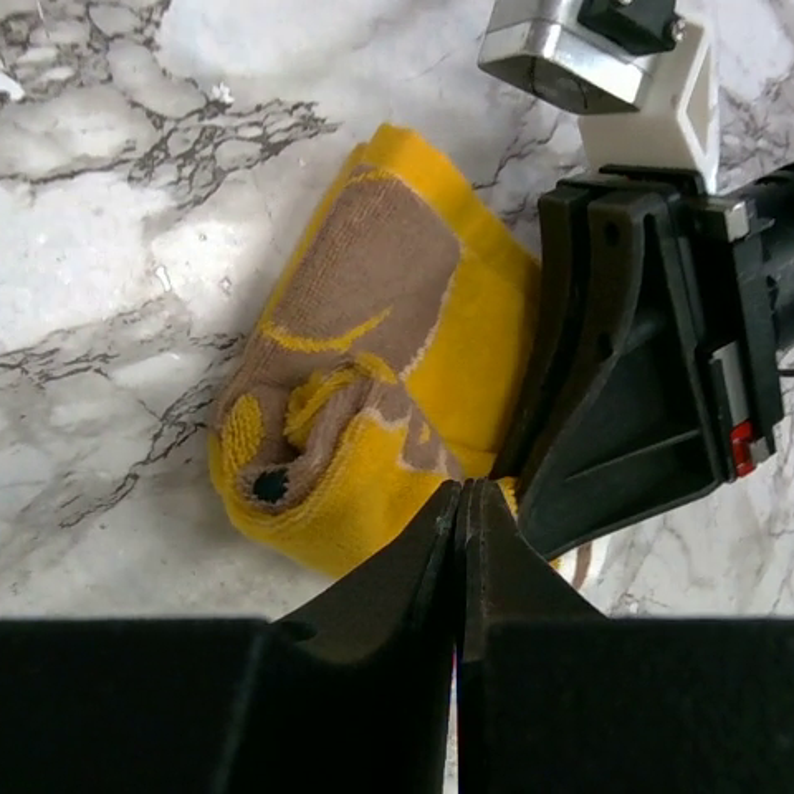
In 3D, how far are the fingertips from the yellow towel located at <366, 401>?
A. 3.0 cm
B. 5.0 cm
B
